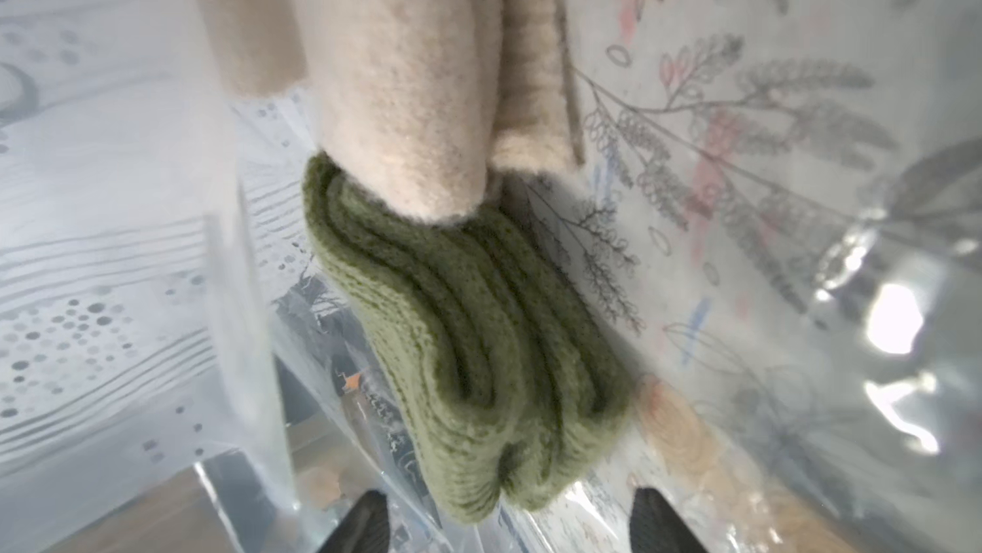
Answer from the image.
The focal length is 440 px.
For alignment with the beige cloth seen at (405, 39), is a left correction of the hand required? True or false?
True

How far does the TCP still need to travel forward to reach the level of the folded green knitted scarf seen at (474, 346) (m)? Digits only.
0.039

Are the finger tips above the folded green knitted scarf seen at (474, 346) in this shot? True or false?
False

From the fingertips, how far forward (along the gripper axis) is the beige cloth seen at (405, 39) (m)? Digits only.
0.040

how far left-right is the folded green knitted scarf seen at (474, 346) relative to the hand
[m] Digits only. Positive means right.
-0.011

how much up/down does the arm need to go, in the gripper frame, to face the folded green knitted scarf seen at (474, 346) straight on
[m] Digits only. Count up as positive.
0.012

